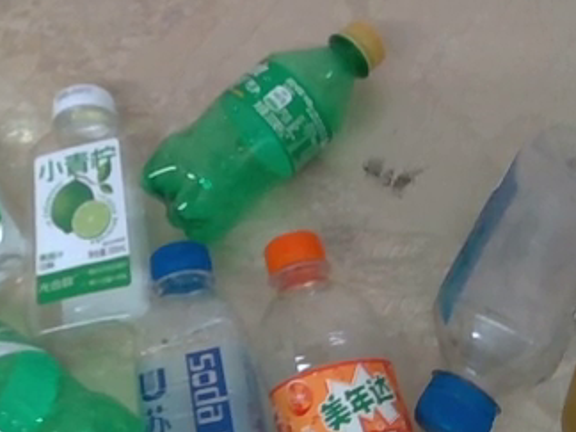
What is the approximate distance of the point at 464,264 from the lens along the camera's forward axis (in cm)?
34.3

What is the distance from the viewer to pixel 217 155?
0.372 meters

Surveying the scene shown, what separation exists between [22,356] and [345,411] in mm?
157

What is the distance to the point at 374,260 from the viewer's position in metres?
0.392

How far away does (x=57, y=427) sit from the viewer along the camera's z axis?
1.057 ft

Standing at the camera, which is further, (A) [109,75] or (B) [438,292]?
(A) [109,75]

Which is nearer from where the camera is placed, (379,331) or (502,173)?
(379,331)

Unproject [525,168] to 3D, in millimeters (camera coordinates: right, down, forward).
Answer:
(116, -25, 359)

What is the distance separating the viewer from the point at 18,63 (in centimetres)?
49.0

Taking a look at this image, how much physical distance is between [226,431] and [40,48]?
0.323 m

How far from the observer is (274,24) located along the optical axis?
0.474 metres

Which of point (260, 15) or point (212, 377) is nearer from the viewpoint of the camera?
point (212, 377)

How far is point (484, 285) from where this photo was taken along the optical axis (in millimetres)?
332

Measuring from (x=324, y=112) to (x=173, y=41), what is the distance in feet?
0.505

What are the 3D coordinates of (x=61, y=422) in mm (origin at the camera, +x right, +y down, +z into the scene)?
(-104, 94, 324)

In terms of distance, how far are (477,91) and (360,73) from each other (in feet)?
0.245

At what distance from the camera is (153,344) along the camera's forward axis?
32.9cm

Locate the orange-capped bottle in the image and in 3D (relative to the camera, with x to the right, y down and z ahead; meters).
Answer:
[345,409], at (0.023, 0.078, 0.302)
